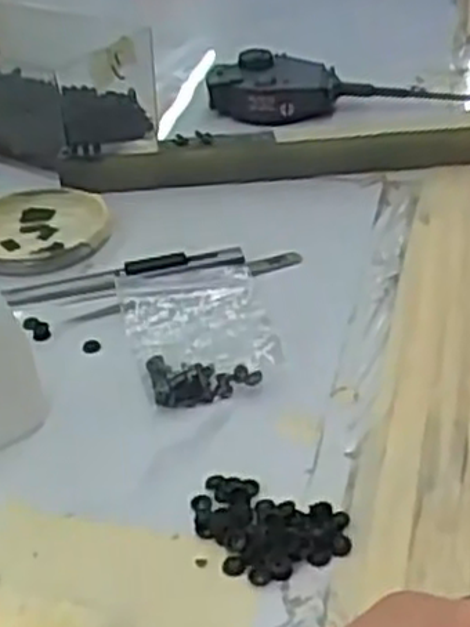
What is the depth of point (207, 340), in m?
0.45
